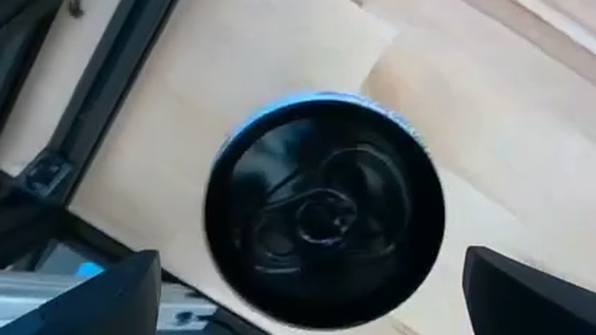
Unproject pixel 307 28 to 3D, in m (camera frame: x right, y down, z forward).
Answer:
(0.004, -0.073, 0.249)

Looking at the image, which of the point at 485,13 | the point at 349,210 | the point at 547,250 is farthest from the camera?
the point at 547,250

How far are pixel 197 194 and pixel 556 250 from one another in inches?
8.15

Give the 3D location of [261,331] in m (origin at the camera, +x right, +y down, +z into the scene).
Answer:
(-0.023, 0.102, 0.283)

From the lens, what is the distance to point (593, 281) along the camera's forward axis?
0.901 ft

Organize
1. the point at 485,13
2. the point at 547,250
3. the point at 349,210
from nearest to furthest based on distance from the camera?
the point at 349,210, the point at 485,13, the point at 547,250

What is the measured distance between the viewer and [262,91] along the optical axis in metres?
0.255

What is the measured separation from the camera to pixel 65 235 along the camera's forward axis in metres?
0.270

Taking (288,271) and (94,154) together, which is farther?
(94,154)

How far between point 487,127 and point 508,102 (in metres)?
0.016

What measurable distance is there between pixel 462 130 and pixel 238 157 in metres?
0.183

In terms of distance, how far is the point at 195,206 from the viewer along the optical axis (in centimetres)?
26.9

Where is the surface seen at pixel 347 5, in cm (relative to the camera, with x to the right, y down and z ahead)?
(2.5, -8.3, 24.7)

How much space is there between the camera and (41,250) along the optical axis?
0.865 ft

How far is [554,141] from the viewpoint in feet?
0.851

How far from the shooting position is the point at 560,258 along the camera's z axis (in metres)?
0.272

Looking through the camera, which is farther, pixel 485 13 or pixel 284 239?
pixel 485 13

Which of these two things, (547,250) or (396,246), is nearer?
(396,246)

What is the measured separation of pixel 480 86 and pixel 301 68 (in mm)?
94

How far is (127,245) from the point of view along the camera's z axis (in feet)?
0.898

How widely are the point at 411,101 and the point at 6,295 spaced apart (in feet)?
0.719

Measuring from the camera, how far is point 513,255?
0.892 feet

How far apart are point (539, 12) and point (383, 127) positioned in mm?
187
